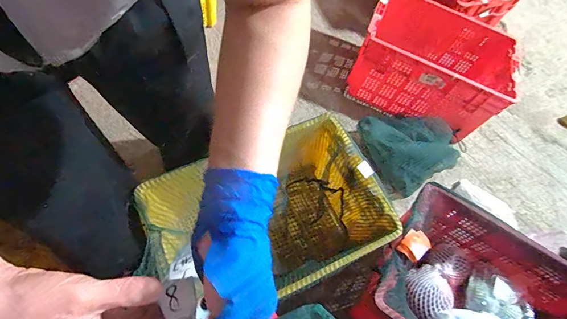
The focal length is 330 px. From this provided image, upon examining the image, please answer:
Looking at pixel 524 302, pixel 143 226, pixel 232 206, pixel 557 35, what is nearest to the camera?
pixel 232 206

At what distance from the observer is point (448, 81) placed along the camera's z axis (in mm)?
1228

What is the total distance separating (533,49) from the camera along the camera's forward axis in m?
2.01

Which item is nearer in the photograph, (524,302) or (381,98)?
(524,302)

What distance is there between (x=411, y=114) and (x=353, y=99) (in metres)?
0.26

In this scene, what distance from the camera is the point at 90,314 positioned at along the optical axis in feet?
0.86

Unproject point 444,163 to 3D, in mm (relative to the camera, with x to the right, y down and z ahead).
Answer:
(604, 16, 1244)

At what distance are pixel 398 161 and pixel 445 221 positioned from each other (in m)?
0.27

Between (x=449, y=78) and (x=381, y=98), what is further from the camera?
(x=381, y=98)

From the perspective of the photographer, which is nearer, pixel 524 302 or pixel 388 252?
pixel 388 252

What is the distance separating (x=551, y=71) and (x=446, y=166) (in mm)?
1272

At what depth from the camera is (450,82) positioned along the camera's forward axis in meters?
1.23

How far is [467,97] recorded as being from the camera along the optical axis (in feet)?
4.04

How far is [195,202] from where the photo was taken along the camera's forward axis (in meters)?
0.88

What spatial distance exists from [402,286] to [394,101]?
29.70 inches

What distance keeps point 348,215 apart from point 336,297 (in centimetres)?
29.6

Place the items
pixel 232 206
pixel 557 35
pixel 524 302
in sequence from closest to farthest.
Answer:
pixel 232 206 → pixel 524 302 → pixel 557 35

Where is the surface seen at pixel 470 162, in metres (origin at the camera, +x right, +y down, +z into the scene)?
(0.835, 0.014, 1.485)

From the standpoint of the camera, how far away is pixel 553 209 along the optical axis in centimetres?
143.9

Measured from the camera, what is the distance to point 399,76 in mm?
1304

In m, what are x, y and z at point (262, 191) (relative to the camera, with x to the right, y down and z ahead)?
(-0.018, 0.026, 0.279)

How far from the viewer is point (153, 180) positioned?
2.838ft

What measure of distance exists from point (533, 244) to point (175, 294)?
1.00m
